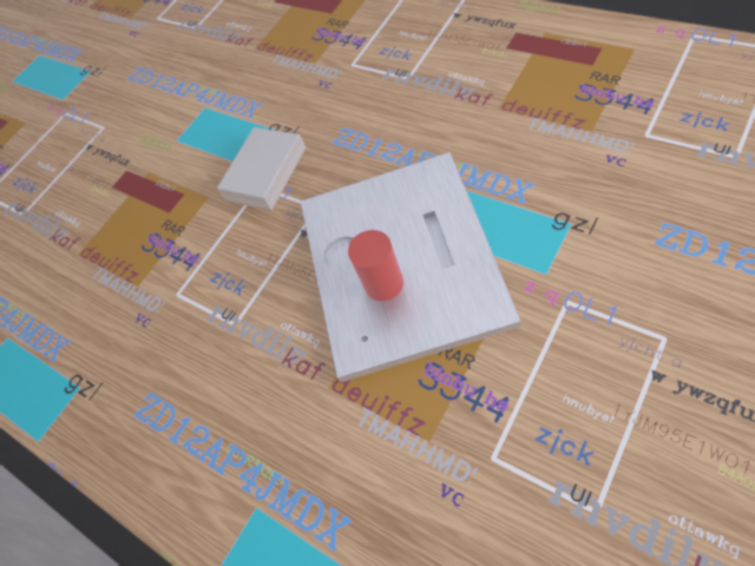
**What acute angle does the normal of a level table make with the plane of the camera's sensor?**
58 deg.

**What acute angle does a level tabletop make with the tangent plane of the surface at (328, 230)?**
0 deg.

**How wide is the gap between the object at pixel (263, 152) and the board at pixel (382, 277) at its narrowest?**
26mm.

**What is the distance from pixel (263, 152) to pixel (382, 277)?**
180mm.

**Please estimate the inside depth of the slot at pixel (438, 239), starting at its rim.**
6mm.

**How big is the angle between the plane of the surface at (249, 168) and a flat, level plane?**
0 deg.

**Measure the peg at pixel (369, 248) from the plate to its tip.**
45mm.

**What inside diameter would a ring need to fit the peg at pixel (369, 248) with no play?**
28mm.

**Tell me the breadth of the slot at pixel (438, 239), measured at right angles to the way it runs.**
9mm.

